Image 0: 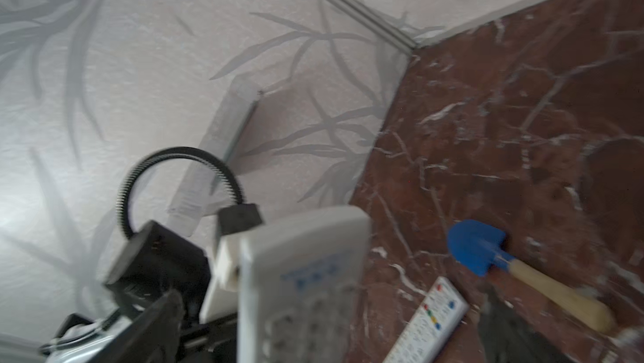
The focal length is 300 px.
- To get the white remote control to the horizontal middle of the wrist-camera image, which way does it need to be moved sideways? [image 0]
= left
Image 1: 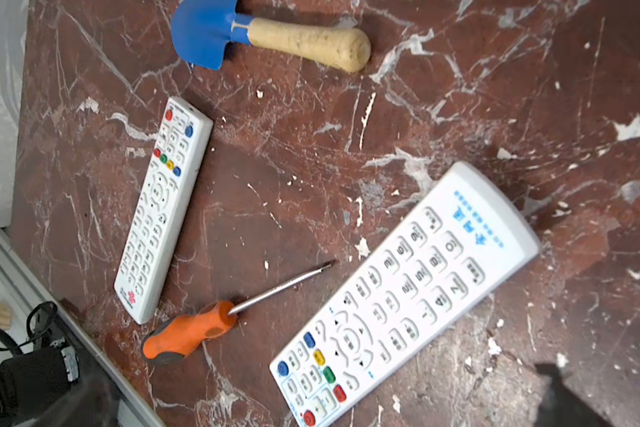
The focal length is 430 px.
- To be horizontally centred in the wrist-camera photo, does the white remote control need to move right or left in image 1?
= left
